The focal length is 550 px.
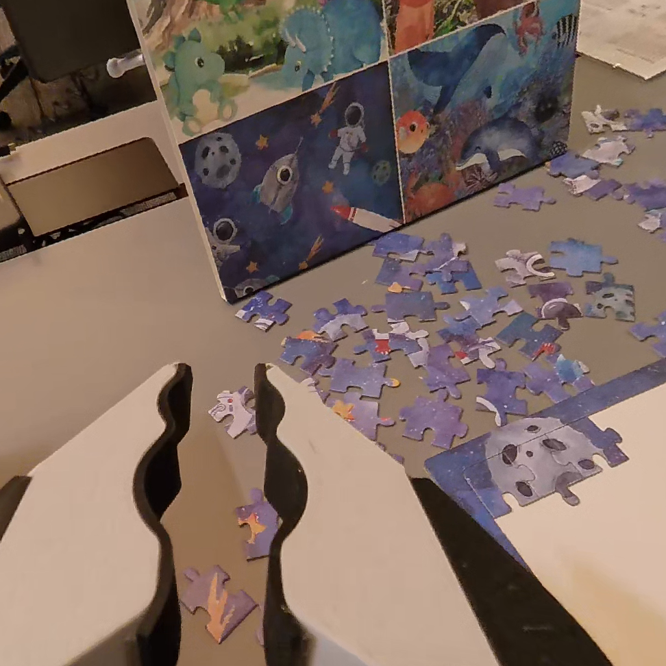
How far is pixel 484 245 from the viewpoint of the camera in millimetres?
443

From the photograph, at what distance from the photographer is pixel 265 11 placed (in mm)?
351

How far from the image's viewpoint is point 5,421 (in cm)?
33.2

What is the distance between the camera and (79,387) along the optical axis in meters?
0.353

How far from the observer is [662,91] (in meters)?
0.570

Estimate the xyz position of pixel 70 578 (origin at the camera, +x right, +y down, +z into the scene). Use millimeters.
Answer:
(-36, 34, 66)

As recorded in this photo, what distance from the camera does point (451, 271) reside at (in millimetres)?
422

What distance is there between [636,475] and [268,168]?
28.0cm

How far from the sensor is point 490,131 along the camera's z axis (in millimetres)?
467

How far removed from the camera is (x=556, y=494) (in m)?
0.308

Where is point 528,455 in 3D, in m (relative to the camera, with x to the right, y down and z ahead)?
(0.104, 0.072, 0.324)

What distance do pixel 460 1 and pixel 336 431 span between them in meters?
0.387

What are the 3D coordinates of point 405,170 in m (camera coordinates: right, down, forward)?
(0.046, -0.111, 0.440)

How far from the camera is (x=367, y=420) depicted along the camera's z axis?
0.338m
